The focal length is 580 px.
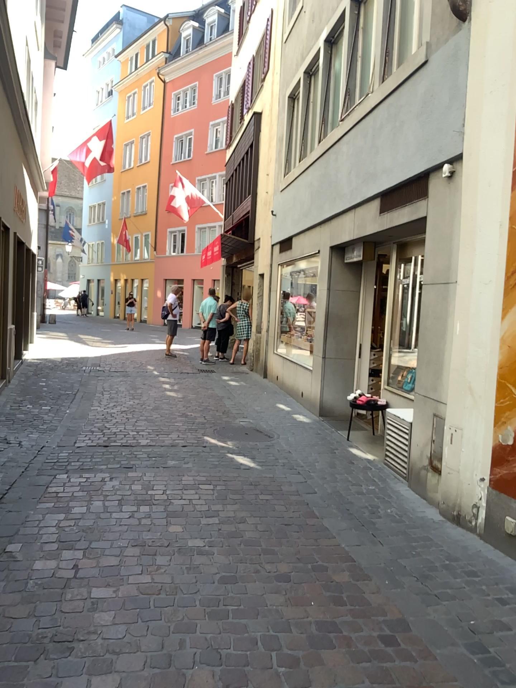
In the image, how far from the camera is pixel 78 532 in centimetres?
340

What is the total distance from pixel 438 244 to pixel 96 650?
353 cm

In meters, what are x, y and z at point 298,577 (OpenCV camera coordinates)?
(0.20, 1.23, 3.00)

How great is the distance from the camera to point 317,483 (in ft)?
15.3

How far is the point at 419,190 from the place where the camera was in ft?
16.1

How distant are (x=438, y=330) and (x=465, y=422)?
83 centimetres

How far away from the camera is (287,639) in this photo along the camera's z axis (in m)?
2.43

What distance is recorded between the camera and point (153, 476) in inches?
179

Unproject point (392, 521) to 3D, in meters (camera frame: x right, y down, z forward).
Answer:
(0.91, 1.22, 3.93)

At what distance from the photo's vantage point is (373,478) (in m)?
4.91

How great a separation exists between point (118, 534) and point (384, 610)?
157cm

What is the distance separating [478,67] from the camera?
12.3 feet

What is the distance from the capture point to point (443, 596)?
115 inches

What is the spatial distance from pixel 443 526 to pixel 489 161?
7.92 feet

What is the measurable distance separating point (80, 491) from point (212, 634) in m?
1.99

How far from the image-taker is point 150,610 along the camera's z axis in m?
2.58

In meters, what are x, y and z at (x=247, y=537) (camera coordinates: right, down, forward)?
(-0.07, 1.18, 3.49)

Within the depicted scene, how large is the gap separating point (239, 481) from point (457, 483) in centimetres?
165
